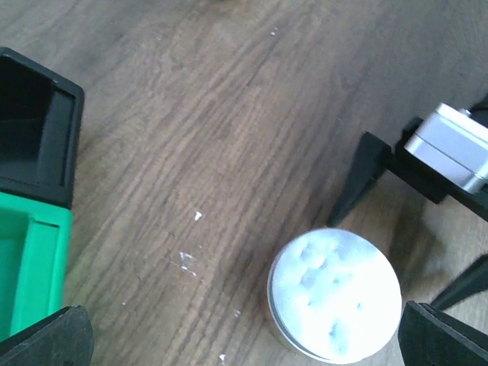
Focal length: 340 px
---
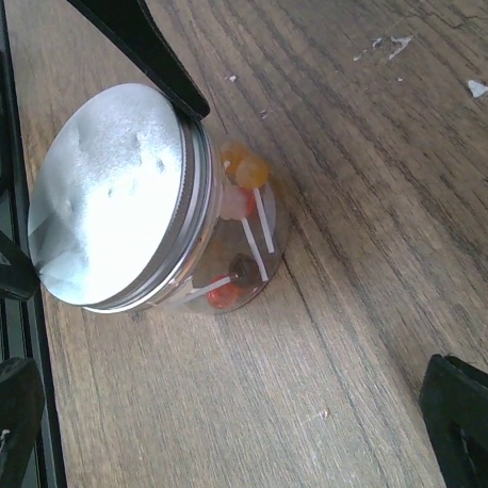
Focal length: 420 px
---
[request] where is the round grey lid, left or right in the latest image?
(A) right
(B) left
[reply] B
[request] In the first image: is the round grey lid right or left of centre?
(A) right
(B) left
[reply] A
